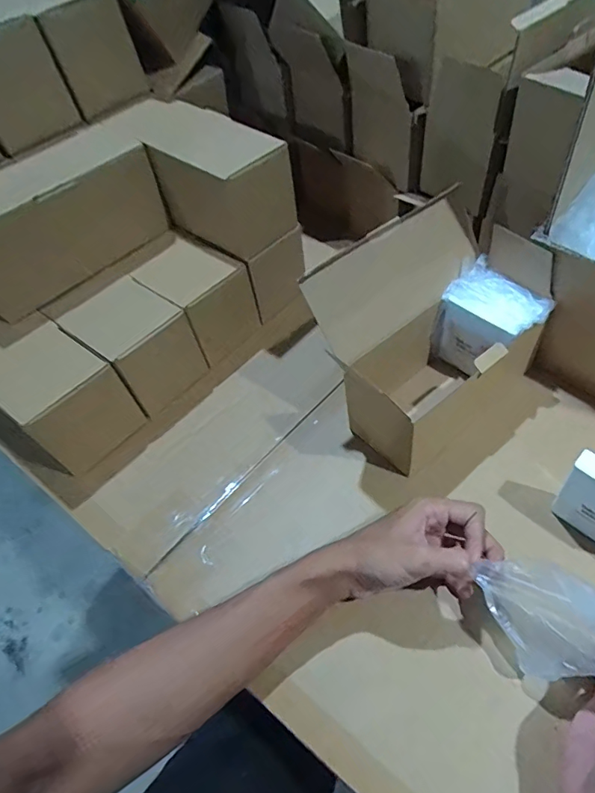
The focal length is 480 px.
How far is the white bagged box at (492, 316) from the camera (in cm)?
52.8
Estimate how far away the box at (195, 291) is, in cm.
58.4
